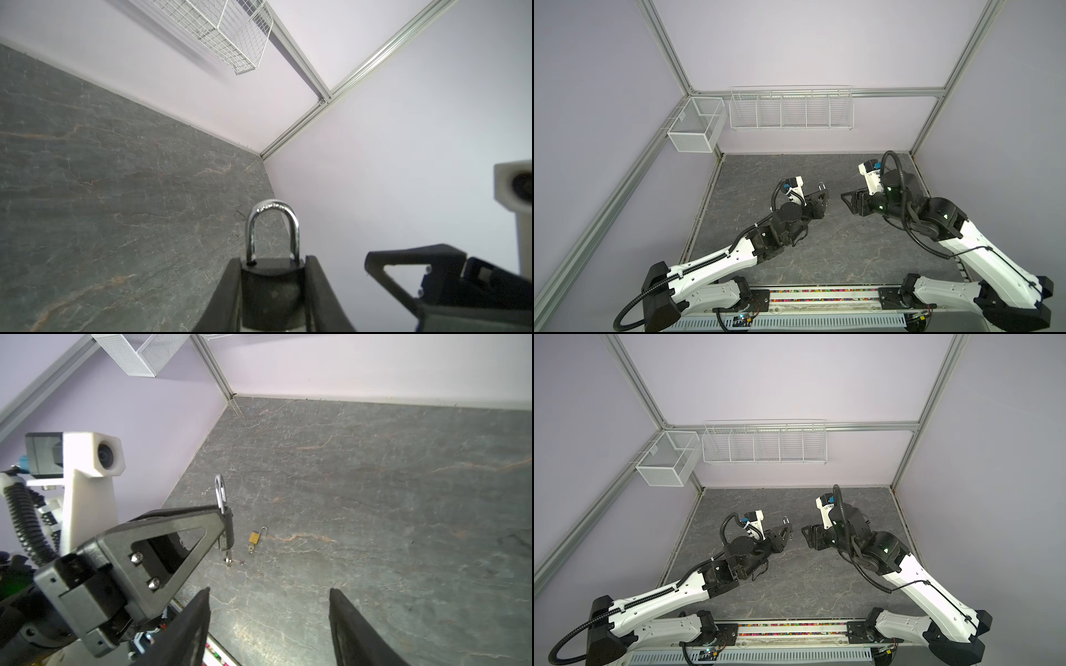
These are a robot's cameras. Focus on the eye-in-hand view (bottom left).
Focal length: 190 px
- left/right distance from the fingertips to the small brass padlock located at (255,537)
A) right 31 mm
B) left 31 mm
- B
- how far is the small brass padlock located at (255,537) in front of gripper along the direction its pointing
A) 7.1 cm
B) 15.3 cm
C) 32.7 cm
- C
